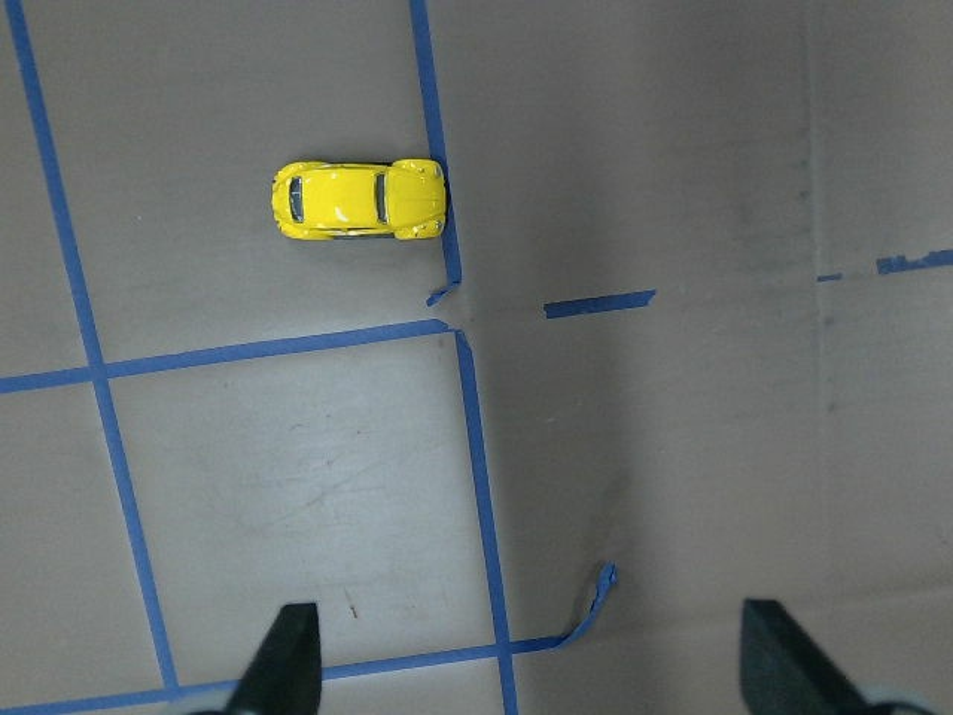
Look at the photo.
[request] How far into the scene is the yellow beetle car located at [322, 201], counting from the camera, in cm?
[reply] 40.5cm
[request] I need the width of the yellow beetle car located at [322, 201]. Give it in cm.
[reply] 4.2cm
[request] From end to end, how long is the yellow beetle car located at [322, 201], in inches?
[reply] 4.1in
